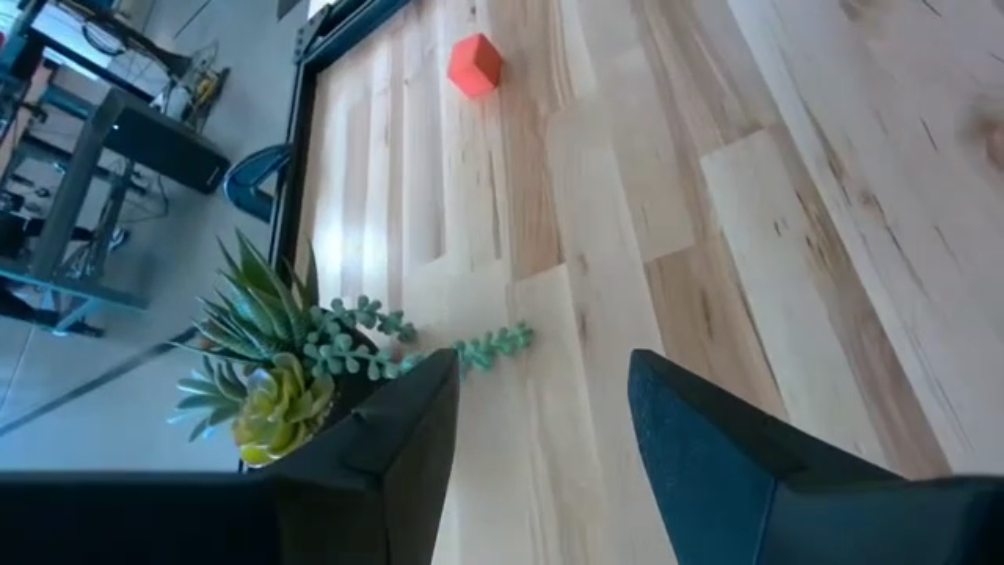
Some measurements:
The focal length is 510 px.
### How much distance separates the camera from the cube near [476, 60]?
38.8 centimetres

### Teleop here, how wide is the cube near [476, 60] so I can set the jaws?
4.7 centimetres

